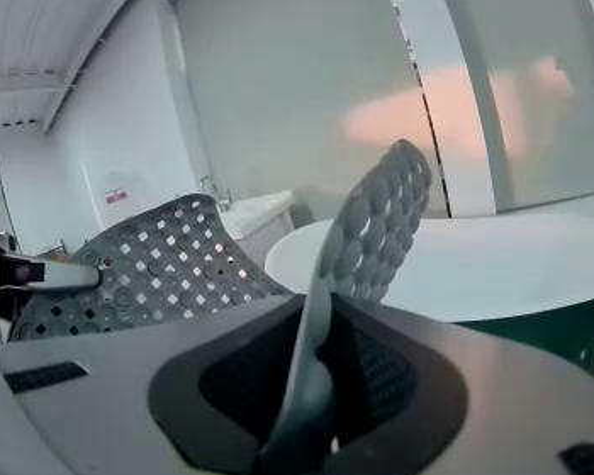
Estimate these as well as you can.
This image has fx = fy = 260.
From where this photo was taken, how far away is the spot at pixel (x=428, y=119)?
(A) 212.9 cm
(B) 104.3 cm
(B) 104.3 cm
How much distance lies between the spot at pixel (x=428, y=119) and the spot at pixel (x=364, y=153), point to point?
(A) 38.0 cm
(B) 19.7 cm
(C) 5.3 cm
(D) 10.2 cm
(A) 38.0 cm
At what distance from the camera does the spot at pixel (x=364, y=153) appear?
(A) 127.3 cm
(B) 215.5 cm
(A) 127.3 cm
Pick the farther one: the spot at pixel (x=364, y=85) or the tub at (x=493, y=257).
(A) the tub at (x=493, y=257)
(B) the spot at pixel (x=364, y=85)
(B) the spot at pixel (x=364, y=85)
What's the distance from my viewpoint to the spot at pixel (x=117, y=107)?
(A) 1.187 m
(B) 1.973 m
(B) 1.973 m
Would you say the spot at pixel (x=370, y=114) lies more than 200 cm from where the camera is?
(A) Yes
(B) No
(B) No
